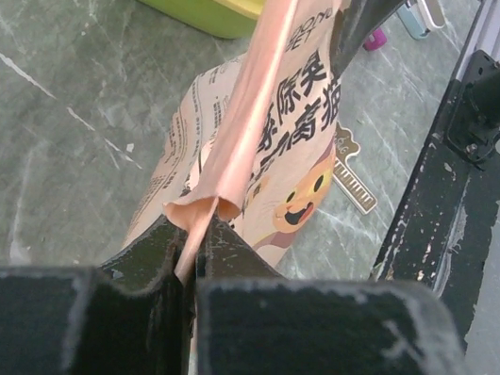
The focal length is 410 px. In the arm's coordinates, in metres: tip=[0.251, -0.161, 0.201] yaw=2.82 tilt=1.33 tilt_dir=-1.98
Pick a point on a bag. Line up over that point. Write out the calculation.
Bag: pixel (246, 159)
Where the gripper would land: (200, 200)
Gap right in the picture ≈ -0.001 m
Gap up in the picture ≈ -0.003 m
Picture right, in the arm's axes = (cos(yaw), sin(yaw)) = (cos(2.82), sin(2.82)) = (-0.949, 0.316)
Picture up, in the arm's axes = (-sin(yaw), cos(yaw)) = (-0.316, -0.949)
Move = gap right * picture right + gap up * picture up = -0.001 * (-0.949, 0.316) + (-0.003) * (-0.316, -0.949) = (0.002, 0.003) m
Target = tip + move = (0.251, -0.161) + (0.002, 0.003) = (0.253, -0.158) m
Distance to move = sqrt(0.002^2 + 0.003^2) = 0.004 m
Lined up before moving (within 0.02 m)? 0.004 < 0.02, so yes
